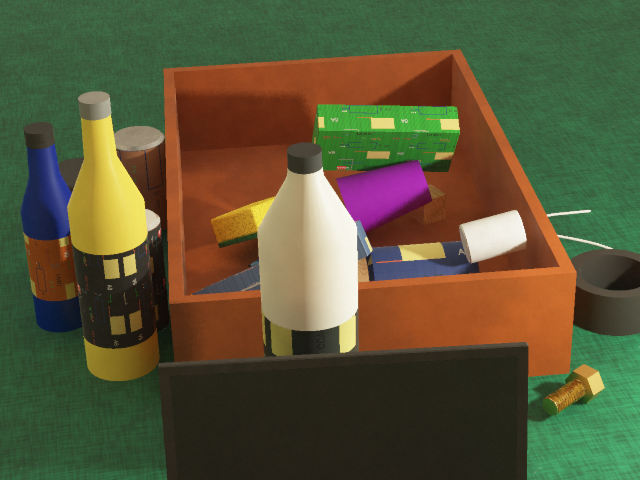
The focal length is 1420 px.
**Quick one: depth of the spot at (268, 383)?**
~1.16 meters

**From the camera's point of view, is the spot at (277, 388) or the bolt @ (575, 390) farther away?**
The bolt @ (575, 390)

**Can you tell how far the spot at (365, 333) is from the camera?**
~1.41 meters

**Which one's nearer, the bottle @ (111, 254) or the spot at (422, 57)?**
The bottle @ (111, 254)

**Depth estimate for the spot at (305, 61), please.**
~1.90 meters

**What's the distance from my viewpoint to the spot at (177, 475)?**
~1.18 meters

